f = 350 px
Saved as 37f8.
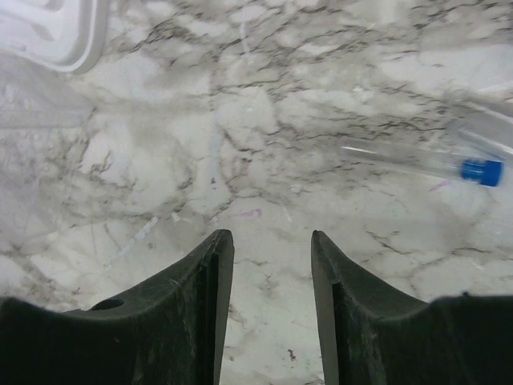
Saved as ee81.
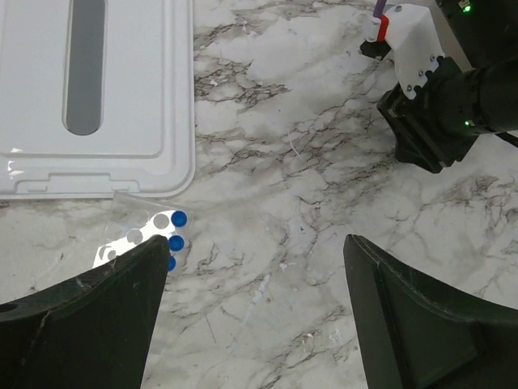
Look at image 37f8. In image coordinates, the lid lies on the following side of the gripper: left.
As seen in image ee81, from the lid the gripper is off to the right.
